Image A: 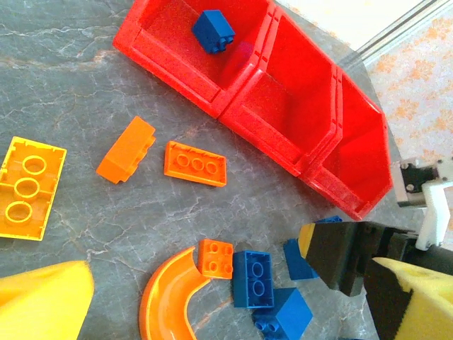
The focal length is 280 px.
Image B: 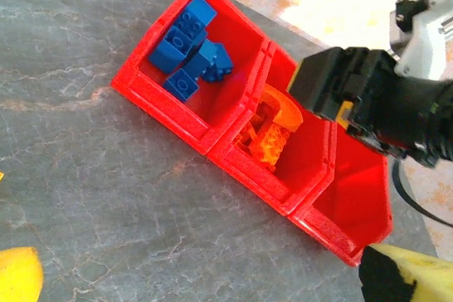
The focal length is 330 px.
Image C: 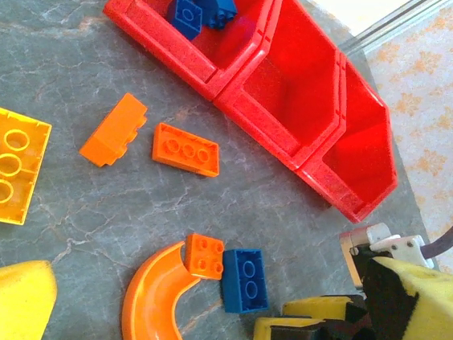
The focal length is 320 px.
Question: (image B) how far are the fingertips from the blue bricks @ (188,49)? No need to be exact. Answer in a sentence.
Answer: I'd put it at 308 millimeters.

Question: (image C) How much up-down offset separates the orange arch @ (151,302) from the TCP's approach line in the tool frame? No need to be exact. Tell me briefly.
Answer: 104 millimeters down in the wrist view.

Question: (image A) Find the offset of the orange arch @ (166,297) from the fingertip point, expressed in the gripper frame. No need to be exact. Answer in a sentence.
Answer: Travel 44 millimeters to the left, 104 millimeters down and 75 millimeters forward.

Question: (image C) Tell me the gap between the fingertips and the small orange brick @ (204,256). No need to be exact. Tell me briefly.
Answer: Looks like 165 millimeters.

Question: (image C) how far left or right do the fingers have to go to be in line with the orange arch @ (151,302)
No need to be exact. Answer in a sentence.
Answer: It's 37 millimeters to the left.

